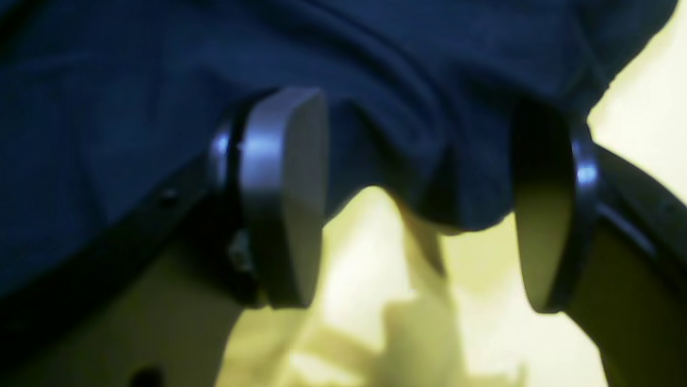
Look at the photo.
1. How far away from the viewer does the surface at column 558, row 280 sit in cm?
~8.9 cm
2. Which is farther away in this picture, the surface at column 429, row 116 or the surface at column 190, row 277?
The surface at column 429, row 116
3. Estimate the camera's range to the surface at column 257, row 63. In cm, please.
~16.3 cm
4. how much deeper in the frame is the surface at column 597, row 384 than the surface at column 497, row 51
In cm, please.
~4.9 cm
5. Depth estimate for the surface at column 494, row 247, please. In cm, please.
~20.4 cm
6. How far would I have to move to get from the surface at column 257, row 63 to the surface at column 497, row 51 in a straight line in cm?
~8.6 cm
